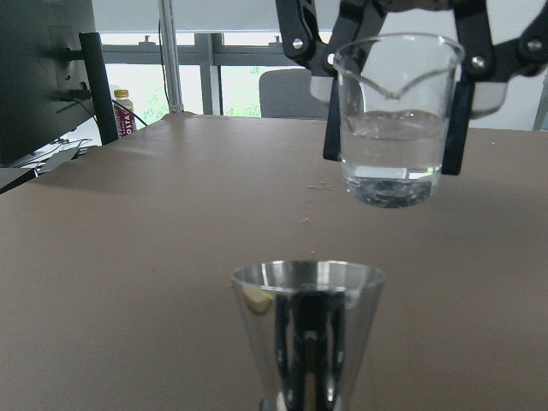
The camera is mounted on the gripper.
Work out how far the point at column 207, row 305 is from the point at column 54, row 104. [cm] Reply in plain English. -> roughly 66 cm
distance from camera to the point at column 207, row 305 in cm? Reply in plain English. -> Depth: 39 cm.
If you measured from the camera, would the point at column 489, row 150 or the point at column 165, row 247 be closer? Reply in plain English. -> The point at column 165, row 247 is closer.
